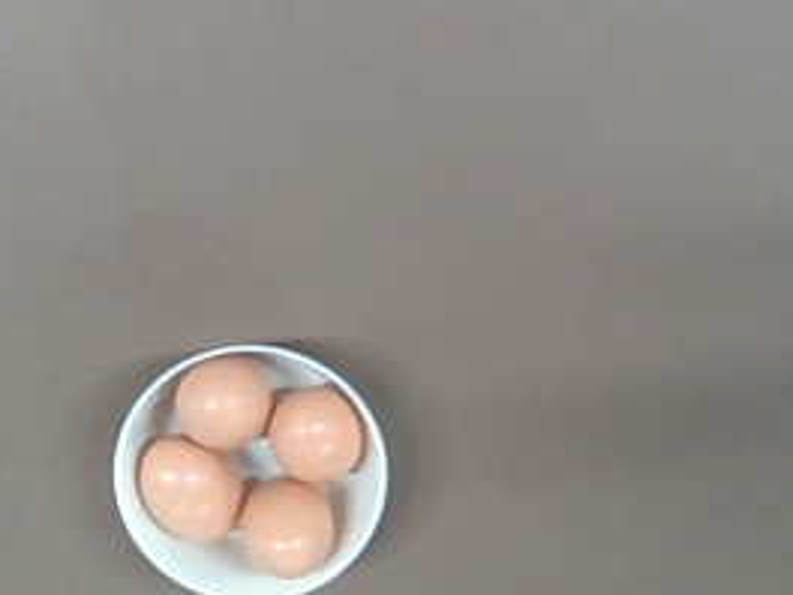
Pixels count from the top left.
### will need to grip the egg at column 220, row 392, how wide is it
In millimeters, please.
Approximately 38mm

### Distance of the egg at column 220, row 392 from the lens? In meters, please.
Approximately 0.49m

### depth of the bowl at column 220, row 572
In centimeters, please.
Approximately 52cm

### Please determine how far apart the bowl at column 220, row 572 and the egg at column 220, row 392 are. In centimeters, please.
Approximately 9cm

